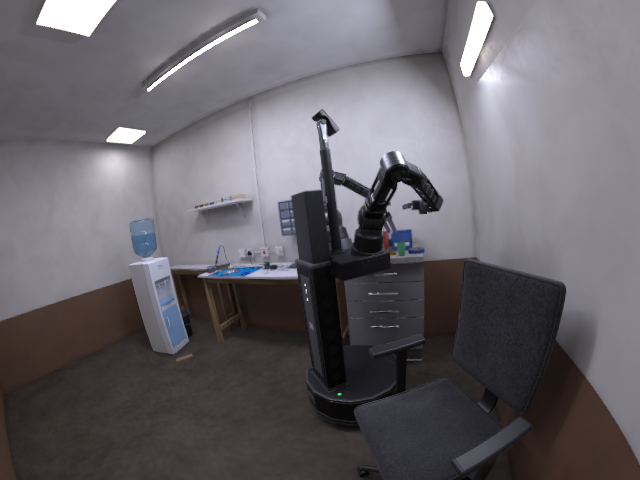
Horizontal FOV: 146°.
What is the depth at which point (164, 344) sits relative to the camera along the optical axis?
203.5 cm

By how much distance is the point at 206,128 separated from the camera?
2.518 meters

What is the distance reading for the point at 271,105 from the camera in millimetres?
2199

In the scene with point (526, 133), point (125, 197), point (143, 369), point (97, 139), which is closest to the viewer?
point (526, 133)

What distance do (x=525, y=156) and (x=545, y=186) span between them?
0.194m

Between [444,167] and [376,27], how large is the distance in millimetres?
1202

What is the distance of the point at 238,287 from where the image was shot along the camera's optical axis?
2660 mm

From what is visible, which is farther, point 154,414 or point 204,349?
point 204,349

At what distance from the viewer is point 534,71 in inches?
19.13

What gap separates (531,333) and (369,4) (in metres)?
1.853

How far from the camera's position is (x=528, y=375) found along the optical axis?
0.464 m

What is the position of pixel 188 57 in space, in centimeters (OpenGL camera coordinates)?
(-93.0, 129.1, -127.8)

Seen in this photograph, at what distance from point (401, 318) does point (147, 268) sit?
2.196m

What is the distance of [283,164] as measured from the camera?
2.250 m

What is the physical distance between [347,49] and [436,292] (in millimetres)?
2146

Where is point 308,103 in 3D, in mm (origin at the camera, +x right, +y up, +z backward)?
(-105, 1250, -2072)

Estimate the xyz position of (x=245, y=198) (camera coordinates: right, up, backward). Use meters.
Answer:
(-0.710, 0.396, -2.306)

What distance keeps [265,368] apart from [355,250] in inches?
54.18

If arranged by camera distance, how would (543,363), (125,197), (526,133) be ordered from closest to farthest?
(543,363) < (526,133) < (125,197)

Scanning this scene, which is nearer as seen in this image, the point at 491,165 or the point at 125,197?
the point at 491,165

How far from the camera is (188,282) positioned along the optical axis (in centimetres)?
297.6

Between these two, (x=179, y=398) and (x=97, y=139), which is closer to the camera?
(x=179, y=398)

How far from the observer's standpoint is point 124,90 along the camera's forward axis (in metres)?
1.418
